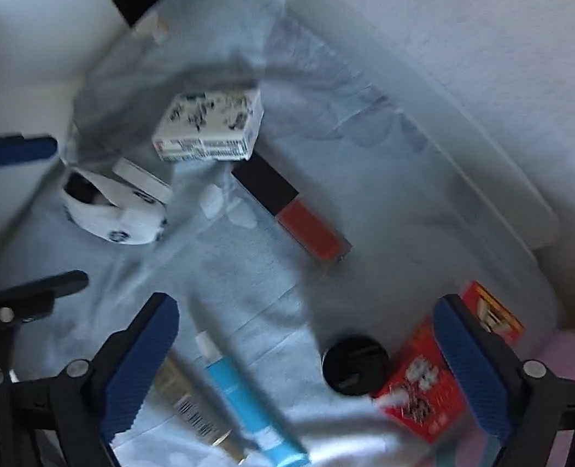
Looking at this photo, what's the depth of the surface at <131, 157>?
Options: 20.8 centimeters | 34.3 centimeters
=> 20.8 centimeters
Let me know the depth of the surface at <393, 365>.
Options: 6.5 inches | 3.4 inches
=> 6.5 inches
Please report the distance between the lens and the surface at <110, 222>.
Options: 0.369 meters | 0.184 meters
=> 0.184 meters
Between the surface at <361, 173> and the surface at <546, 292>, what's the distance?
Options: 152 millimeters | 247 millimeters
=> 152 millimeters
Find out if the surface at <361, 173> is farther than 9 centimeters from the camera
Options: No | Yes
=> Yes
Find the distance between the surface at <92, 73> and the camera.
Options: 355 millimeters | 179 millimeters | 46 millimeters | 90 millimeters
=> 179 millimeters
